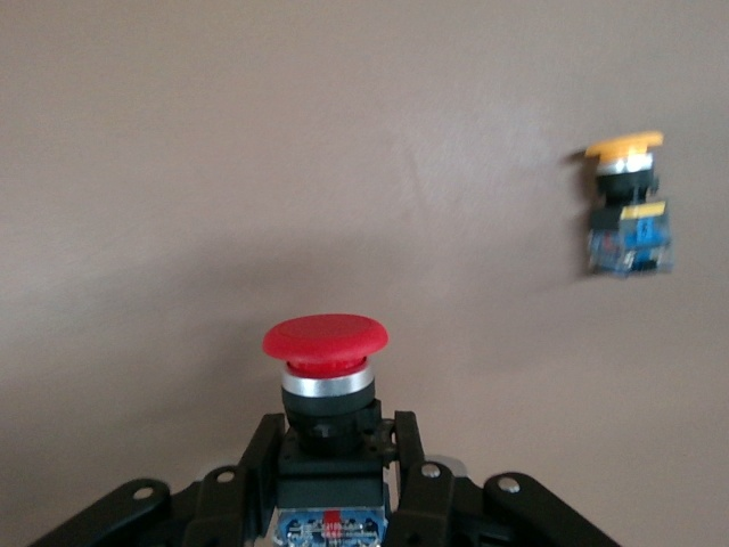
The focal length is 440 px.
Who is nearer to the camera, the surface at (629, 267) or the surface at (705, 402)? Answer in JSON. -> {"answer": "surface at (629, 267)"}
Can you tell me whether the surface at (506, 520) or the surface at (540, 250) is closer to the camera? Answer in JSON. -> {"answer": "surface at (506, 520)"}
How far is the surface at (705, 402) located from the surface at (668, 398)? (in centimeters) Answer in JSON. -> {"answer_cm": 2.7}
